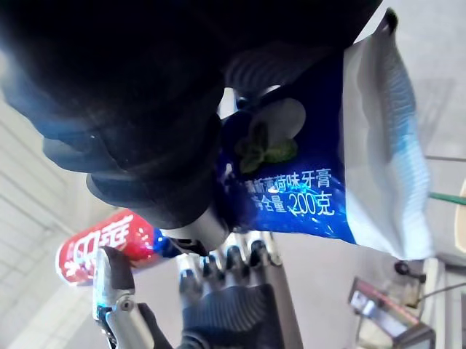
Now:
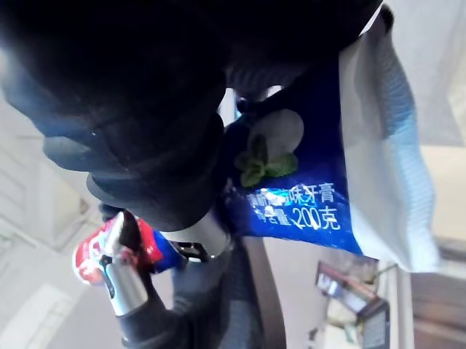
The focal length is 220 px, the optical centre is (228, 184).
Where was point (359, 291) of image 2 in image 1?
[399, 314]
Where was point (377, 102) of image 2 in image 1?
moved
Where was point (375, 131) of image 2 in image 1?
moved
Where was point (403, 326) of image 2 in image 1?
out of view
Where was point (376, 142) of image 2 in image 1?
moved
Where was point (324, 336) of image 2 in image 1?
out of view
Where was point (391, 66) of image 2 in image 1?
on the gripper
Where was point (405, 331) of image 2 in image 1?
out of view
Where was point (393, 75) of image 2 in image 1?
on the gripper
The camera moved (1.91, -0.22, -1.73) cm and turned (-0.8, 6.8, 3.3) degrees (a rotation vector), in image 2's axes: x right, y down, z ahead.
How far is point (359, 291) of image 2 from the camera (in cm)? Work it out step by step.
In image 1: (399, 314)
Lens distortion: small
Corrected for the turn = (399, 314) rotated by (0.8, -6.8, -3.3) degrees = (366, 291)
Disparity in x = 366 − 359 = 7 px, too small to triangulate
Depth ≈ 78.9 cm
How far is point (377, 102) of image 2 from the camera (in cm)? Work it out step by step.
In image 1: it moved, so can't triangulate
Depth ≈ 6.7 cm
